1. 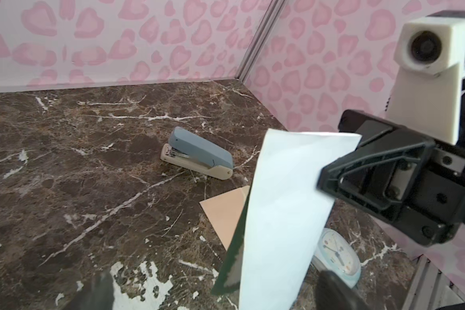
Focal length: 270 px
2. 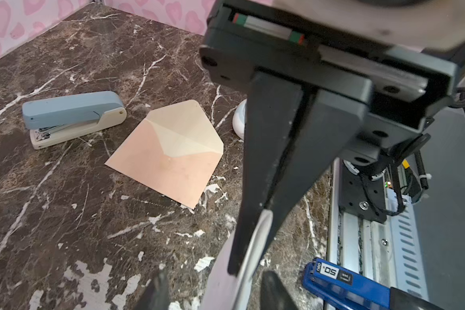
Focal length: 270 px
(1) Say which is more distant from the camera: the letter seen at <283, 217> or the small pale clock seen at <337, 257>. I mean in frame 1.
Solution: small pale clock
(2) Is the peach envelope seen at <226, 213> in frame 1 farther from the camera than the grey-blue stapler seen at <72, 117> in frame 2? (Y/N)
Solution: Y
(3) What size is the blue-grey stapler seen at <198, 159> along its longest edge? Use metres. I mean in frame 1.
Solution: 0.145
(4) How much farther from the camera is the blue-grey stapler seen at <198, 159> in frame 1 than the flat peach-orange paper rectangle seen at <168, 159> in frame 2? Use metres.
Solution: 0.095
